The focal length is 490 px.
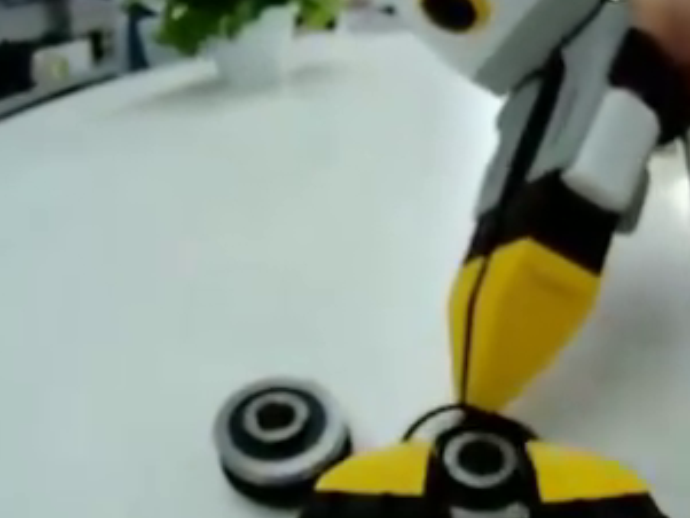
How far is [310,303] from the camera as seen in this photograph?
229 millimetres

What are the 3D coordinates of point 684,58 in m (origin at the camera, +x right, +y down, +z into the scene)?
(0.134, -0.082, 0.150)

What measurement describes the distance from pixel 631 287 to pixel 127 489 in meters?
0.236

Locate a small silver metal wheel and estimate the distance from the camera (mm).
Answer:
(477, 459), 123 mm

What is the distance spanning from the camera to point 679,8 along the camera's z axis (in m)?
0.143

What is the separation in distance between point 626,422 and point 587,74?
120mm

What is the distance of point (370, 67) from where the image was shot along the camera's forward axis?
881mm

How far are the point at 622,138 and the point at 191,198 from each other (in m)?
0.310

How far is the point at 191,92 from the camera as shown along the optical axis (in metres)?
0.789

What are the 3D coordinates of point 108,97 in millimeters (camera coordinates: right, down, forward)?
(-496, -303, 871)

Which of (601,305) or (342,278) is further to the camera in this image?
(342,278)

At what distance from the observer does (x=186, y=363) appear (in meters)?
0.198

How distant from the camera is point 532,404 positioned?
159 mm

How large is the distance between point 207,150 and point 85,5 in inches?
105.64

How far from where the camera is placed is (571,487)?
0.082 m

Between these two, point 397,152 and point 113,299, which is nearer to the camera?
point 113,299

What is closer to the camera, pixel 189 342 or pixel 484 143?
pixel 189 342

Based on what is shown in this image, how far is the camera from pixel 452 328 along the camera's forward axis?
0.496ft
